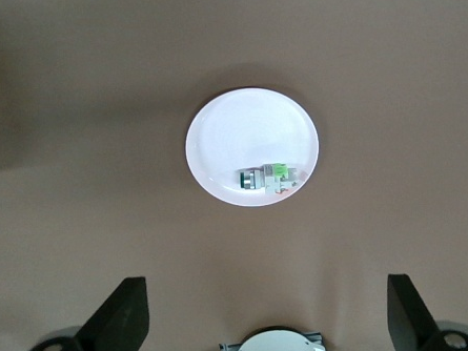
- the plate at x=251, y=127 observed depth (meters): 0.57
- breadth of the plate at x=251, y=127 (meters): 0.18
